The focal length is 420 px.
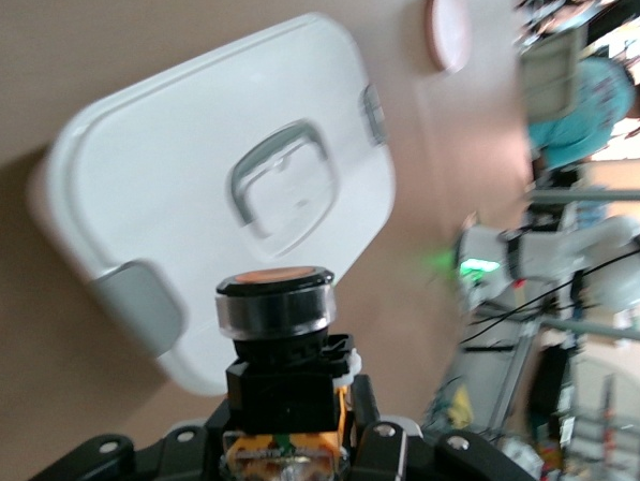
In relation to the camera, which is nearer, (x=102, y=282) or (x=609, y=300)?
(x=102, y=282)

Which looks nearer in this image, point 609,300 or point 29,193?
point 29,193

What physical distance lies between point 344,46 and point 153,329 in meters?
0.329

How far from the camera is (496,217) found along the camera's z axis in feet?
4.180

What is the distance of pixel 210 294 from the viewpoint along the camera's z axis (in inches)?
12.23

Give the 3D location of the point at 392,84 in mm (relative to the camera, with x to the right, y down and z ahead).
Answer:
(137, -293, 776)

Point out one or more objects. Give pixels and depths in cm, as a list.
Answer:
- switch [274, 349]: 11.7 cm

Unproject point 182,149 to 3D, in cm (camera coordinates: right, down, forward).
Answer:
(-9.5, -6.3, 28.9)

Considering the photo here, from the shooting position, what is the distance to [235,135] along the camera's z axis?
32.4 centimetres

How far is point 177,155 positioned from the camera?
0.936 feet

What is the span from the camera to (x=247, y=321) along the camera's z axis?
118 mm

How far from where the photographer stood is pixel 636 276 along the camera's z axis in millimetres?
789

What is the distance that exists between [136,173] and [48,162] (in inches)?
1.85

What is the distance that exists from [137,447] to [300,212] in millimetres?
298

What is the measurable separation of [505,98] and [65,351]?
1348mm

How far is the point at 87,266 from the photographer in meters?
0.252

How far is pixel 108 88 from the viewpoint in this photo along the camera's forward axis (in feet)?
1.292

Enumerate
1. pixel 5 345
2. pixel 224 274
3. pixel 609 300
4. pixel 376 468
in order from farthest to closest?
pixel 609 300, pixel 5 345, pixel 224 274, pixel 376 468
